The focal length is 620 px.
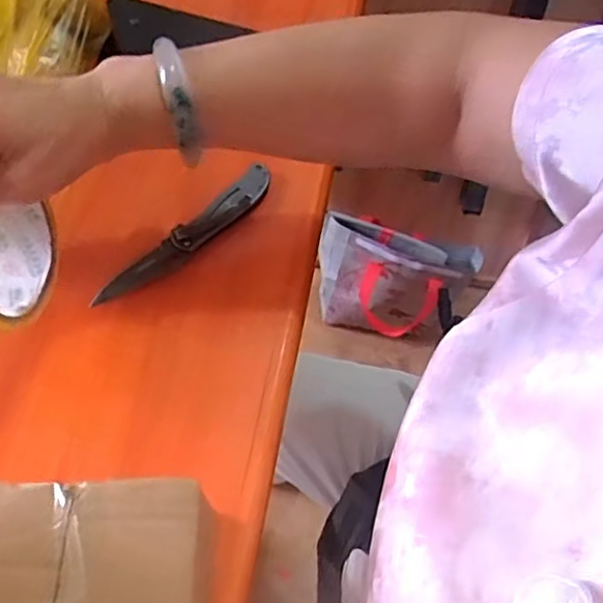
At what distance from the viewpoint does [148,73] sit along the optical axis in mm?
338

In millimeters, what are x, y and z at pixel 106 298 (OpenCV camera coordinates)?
(-128, -2, 410)

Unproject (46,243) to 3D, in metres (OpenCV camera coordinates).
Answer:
(-0.155, -0.035, 0.377)

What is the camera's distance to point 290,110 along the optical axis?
345mm

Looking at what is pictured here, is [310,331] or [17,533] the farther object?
[310,331]

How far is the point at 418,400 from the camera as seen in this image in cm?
30.5

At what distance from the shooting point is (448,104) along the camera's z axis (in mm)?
331

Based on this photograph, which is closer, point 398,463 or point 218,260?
point 398,463

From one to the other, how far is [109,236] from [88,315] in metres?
0.069

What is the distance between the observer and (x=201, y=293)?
1.357 feet

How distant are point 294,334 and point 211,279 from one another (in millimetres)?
68

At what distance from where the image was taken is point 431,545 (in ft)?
0.858

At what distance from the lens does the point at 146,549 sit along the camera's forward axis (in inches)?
10.54

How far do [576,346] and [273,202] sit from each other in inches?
9.77

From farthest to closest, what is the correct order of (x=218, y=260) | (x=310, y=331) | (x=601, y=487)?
(x=310, y=331), (x=218, y=260), (x=601, y=487)

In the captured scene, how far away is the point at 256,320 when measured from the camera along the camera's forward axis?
0.409 meters

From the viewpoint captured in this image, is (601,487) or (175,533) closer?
(601,487)

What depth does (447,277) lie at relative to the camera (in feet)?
3.353

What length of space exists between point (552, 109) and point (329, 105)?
119mm

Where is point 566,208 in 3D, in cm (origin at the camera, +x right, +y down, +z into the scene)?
(12.9, -4.5, 30.3)

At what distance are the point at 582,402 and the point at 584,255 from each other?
63mm

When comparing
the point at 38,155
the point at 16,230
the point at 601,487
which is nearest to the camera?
the point at 601,487

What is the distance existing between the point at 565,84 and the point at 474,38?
6.9cm
